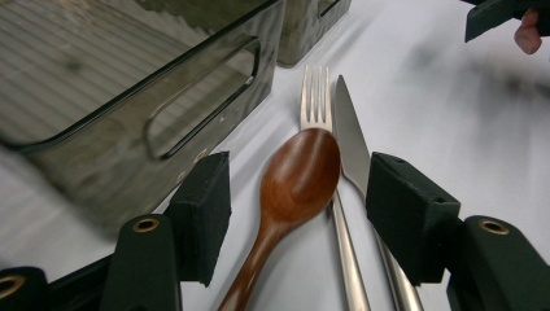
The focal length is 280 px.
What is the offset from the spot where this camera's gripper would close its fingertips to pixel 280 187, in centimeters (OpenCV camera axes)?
(-0.6, 1.0, 4.1)

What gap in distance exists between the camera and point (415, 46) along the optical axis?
0.29 meters

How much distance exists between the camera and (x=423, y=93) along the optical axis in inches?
9.68

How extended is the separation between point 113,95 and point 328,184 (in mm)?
159

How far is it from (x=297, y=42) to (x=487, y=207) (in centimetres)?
17.9

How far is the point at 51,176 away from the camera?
90 millimetres

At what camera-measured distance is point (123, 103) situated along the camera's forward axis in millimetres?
93

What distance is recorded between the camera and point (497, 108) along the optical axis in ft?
0.81

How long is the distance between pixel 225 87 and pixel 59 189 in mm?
137

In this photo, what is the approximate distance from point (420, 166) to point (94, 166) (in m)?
0.19

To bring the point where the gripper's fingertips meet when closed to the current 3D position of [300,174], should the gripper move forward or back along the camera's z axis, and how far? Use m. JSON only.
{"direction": "forward", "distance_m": 0.046}

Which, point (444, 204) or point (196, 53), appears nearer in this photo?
point (444, 204)

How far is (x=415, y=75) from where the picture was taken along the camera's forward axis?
0.855 ft

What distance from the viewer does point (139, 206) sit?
0.445 ft

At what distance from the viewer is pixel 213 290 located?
0.434 ft

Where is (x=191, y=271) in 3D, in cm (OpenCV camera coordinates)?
(-2.0, 2.8, 6.7)

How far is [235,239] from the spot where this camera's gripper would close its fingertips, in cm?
5.9

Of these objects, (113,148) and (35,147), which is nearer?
(35,147)

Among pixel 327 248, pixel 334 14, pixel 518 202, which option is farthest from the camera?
pixel 334 14

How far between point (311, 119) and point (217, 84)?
0.252ft

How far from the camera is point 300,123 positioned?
20.0 centimetres

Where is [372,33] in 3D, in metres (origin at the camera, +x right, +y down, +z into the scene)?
(0.103, -0.130, 0.296)

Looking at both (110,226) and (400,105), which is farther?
(400,105)

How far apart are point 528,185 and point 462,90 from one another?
0.333ft

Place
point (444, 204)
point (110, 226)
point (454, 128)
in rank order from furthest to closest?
point (454, 128), point (110, 226), point (444, 204)

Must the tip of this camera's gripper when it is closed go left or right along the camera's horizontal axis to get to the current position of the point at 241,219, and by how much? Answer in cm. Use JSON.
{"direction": "left", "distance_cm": 2.8}

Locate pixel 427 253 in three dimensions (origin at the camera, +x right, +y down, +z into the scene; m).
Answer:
(0.035, 0.023, 0.065)
